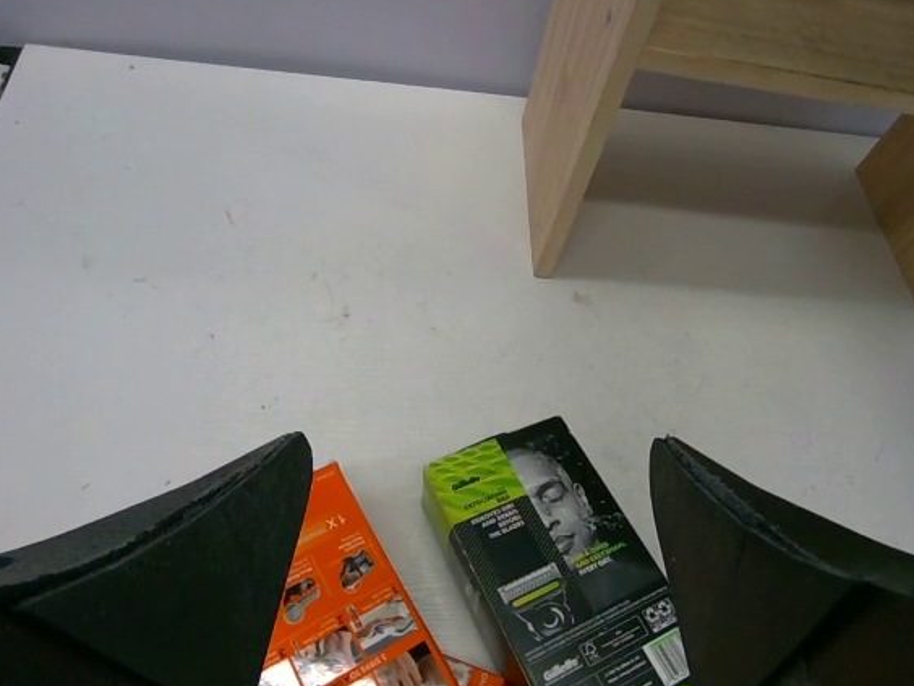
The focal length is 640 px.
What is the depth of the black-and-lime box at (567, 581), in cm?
37.0
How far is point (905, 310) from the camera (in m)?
0.608
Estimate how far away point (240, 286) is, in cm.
48.0
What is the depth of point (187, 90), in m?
0.574
